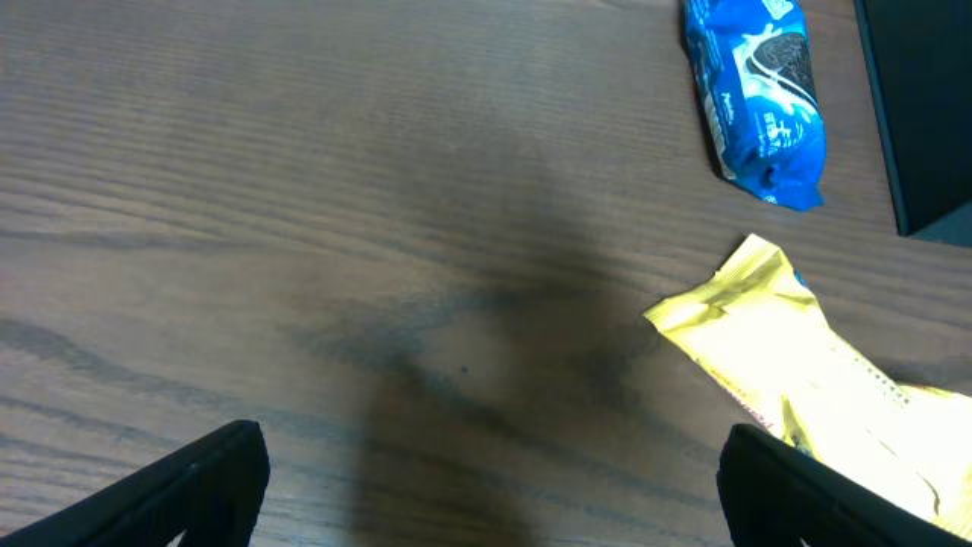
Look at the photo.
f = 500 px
**Question:** what vertical direction in the picture gets the gripper away from the blue Oreo pack, down or up?
**Answer:** down

**Question:** Does the blue Oreo pack need to move down or up in the image so that it reaches the yellow packet?
**Answer:** down

**Question:** Toward which side of the photo does the blue Oreo pack have to be moved to sit in line with the gripper?
**Answer:** left

**Question:** which way should the yellow packet move sideways to be horizontally centered in the image? one word please.
**Answer:** left

